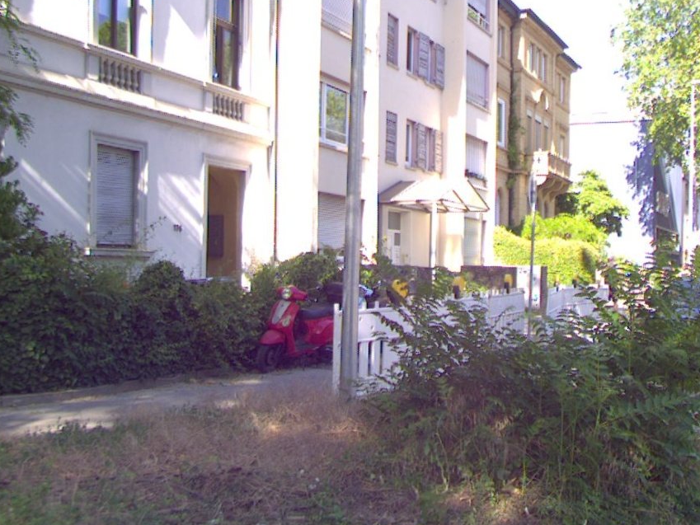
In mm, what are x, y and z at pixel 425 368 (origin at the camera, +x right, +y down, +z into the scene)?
(500, 680, 5437)

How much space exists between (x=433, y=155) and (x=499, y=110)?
25.1ft

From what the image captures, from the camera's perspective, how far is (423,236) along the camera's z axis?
87.2ft

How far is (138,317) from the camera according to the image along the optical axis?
9.80 meters

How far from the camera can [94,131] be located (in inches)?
579

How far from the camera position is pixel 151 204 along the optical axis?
1593cm

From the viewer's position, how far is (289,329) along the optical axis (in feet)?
36.6

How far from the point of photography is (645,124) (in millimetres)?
59799

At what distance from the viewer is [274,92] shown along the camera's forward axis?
19355 mm

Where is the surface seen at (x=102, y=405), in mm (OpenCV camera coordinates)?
(-2500, 1394, 8361)

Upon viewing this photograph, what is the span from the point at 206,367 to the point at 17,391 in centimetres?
269

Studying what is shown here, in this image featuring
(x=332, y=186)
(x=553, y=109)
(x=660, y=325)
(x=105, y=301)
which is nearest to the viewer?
(x=660, y=325)

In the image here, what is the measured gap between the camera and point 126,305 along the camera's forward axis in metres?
9.24

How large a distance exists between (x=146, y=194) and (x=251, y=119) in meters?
3.83

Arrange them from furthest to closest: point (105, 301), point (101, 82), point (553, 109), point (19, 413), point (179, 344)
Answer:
point (553, 109) → point (101, 82) → point (179, 344) → point (105, 301) → point (19, 413)

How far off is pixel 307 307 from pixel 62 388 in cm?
382

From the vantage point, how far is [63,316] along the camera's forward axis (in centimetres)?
870

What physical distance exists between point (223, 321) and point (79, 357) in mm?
2081

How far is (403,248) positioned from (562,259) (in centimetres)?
643

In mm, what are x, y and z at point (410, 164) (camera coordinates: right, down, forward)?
(1888, -2940, 25502)

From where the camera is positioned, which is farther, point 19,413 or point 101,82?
point 101,82

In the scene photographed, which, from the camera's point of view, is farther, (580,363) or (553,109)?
(553,109)

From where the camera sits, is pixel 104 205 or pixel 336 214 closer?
pixel 104 205
